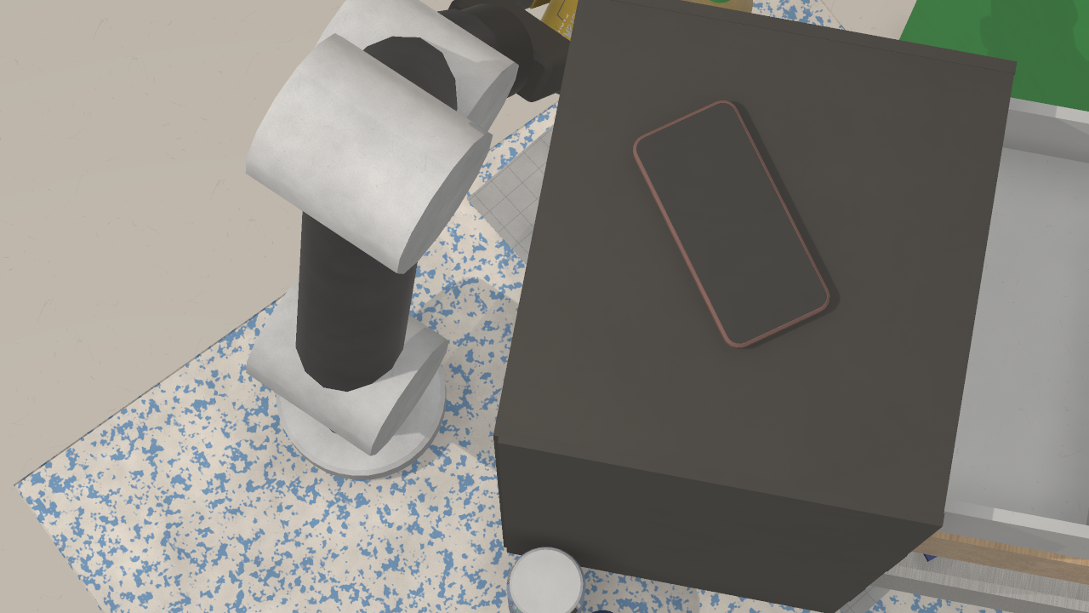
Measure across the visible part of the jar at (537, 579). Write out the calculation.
Actual span ~ 6.1 cm
Edges: (507, 579), (584, 579)
Apparent span = 584 - 507 = 77 px
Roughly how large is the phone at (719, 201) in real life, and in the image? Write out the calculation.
Actual span ~ 15.0 cm
Edges: (678, 118), (783, 329)
Apparent span = sqrt((783 - 678)**2 + (329 - 118)**2) = 236 px
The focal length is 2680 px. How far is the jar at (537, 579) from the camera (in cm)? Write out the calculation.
Depth = focal length * actual span / apparent span = 2680 * 6.1 / 77 = 212.3 cm
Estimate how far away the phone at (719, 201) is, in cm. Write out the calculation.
Depth = focal length * actual span / apparent span = 2680 * 15.0 / 236 = 170.3 cm
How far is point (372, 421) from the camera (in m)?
2.052
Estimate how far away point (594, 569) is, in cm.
226.1
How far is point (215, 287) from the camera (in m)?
3.190
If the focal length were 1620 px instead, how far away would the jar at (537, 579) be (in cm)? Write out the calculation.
Depth = focal length * actual span / apparent span = 1620 * 6.1 / 77 = 128.3 cm
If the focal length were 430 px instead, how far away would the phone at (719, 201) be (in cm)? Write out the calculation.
Depth = focal length * actual span / apparent span = 430 * 15.0 / 236 = 27.3 cm
